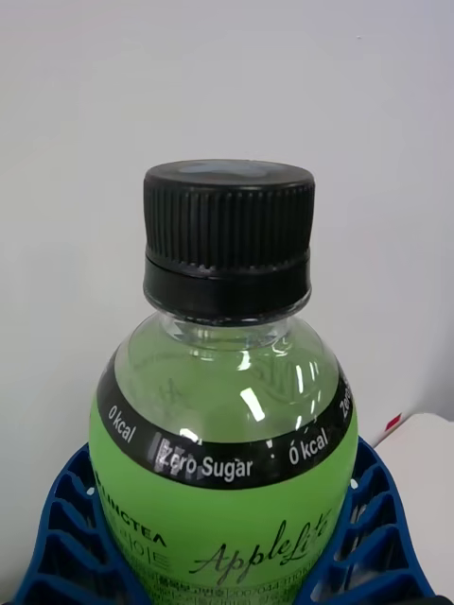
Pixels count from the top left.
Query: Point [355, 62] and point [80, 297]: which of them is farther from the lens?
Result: point [355, 62]
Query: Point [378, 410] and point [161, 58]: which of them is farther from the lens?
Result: point [378, 410]
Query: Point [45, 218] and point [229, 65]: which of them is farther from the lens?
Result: point [229, 65]
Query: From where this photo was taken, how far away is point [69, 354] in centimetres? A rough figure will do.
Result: 24 centimetres
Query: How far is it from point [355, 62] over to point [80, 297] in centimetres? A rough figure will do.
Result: 29 centimetres
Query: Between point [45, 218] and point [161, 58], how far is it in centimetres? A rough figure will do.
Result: 12 centimetres
